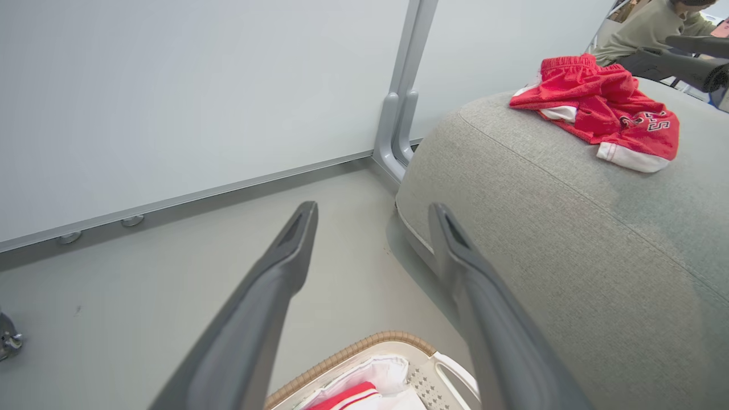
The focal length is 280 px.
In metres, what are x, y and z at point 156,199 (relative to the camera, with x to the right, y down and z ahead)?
(-0.401, -0.031, 0.518)

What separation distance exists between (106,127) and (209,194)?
0.207 metres

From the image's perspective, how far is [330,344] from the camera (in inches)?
18.67

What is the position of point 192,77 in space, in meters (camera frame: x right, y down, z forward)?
(-0.272, -0.218, 0.423)

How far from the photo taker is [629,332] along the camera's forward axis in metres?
0.286

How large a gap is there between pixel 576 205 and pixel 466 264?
323mm

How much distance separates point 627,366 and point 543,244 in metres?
0.159

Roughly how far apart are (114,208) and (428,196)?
0.562 m

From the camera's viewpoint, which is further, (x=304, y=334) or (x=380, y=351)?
(x=304, y=334)

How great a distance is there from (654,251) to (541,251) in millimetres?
107

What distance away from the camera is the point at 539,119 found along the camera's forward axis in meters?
0.395

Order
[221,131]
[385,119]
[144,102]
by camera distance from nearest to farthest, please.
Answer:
[144,102]
[221,131]
[385,119]

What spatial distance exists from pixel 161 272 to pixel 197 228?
0.118m

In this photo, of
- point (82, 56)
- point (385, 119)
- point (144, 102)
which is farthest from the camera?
point (385, 119)

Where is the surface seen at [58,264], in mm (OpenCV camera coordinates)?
(-568, 90, 478)

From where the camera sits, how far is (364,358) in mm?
352

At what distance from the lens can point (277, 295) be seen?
0.246 ft

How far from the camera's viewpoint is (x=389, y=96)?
66.5cm

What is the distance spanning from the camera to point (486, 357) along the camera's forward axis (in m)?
0.064

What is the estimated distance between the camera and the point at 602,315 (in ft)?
0.992

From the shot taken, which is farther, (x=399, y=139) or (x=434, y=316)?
(x=399, y=139)

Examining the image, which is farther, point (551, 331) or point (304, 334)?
point (304, 334)

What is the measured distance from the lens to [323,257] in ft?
1.963
